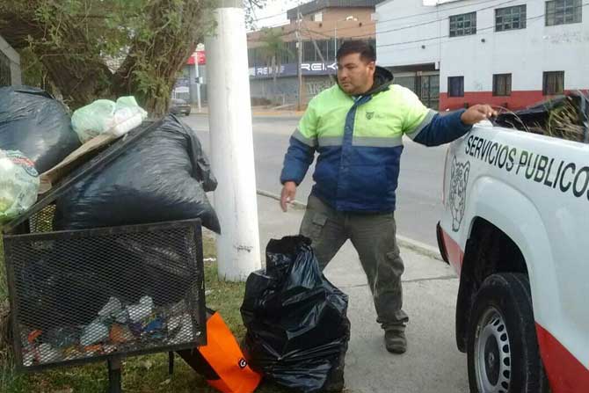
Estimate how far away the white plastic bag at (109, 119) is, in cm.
318.0
